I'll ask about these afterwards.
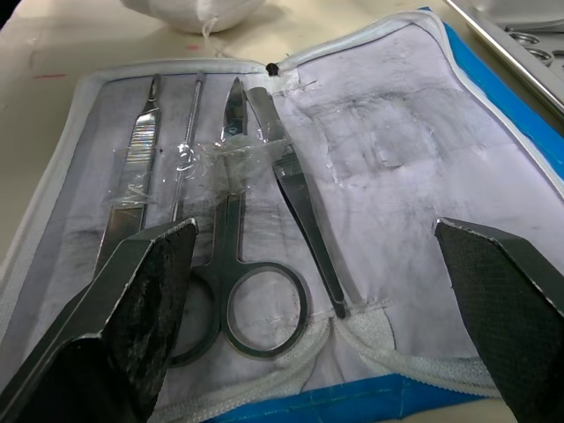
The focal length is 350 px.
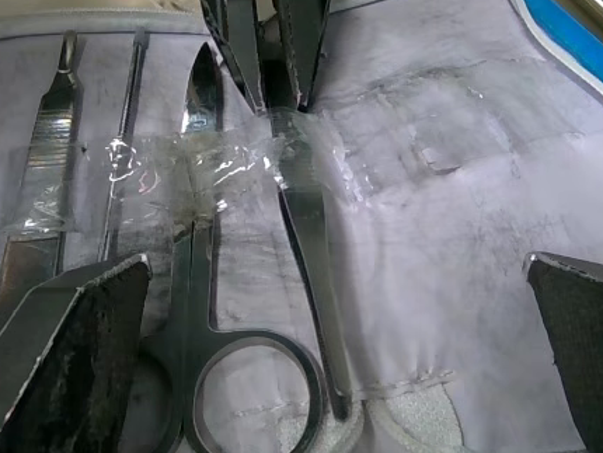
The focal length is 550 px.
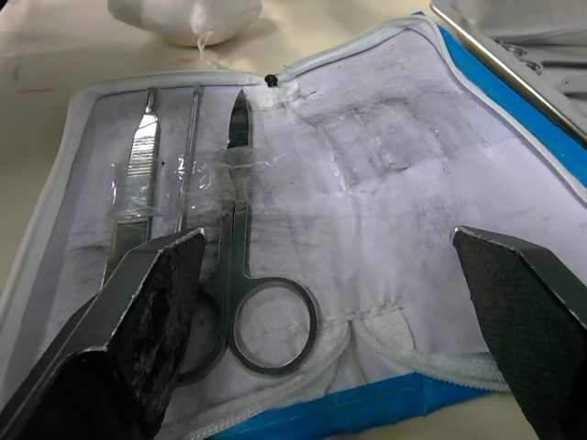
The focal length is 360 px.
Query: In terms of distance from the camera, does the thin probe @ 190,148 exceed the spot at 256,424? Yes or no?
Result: Yes
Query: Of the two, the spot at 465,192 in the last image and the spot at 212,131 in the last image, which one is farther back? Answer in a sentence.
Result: I'd go with the spot at 212,131 in the last image.
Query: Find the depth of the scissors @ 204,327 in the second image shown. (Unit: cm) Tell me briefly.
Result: Around 10.1 centimetres.
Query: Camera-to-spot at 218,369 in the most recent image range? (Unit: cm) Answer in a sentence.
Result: It's about 8.9 centimetres away.
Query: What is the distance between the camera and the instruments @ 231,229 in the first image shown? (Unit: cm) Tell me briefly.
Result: 11.0 centimetres from the camera.
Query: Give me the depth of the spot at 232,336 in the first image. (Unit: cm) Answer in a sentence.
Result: Its depth is about 9.0 centimetres.
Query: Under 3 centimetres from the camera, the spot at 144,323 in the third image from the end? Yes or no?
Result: No
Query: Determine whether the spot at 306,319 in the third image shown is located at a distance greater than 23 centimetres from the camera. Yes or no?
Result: No
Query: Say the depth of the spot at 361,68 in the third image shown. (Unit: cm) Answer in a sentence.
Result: Its depth is about 17.1 centimetres.
